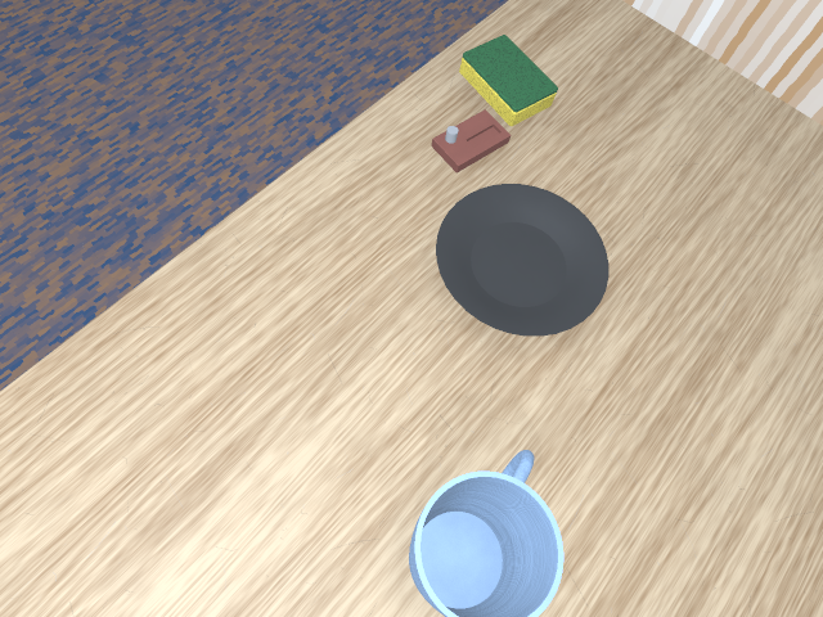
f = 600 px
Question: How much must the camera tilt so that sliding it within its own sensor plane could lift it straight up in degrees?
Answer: 64°

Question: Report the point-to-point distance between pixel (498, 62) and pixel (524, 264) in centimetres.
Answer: 27 cm

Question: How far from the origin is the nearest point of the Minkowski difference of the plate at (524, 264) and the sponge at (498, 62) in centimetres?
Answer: 10 cm

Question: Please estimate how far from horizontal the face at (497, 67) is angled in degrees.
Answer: 0°

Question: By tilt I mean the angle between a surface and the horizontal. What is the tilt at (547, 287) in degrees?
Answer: 0°

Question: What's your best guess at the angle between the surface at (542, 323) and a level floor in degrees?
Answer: 25°

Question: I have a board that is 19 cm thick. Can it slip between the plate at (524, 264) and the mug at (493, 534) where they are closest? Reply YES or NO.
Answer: NO

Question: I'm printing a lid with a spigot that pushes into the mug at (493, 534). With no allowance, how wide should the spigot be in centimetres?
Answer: 9 cm

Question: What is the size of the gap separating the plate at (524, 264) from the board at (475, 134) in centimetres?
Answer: 4 cm

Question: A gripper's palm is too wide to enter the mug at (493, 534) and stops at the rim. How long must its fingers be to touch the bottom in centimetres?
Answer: 13 cm

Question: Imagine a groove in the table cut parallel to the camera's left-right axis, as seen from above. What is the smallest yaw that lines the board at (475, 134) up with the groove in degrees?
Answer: 38°

